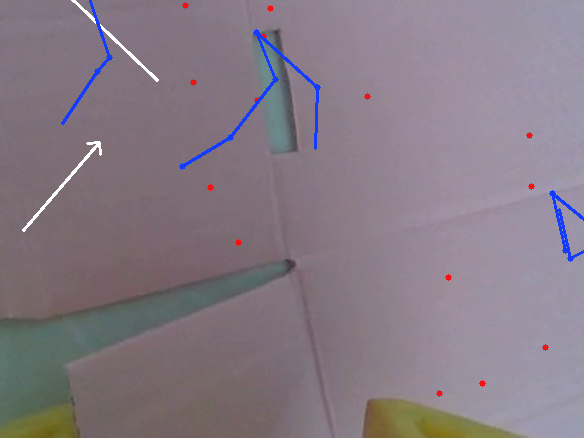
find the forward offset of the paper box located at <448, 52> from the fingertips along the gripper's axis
4.8 centimetres ahead.
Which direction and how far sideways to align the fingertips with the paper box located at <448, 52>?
Just about 4.0 centimetres to the right.
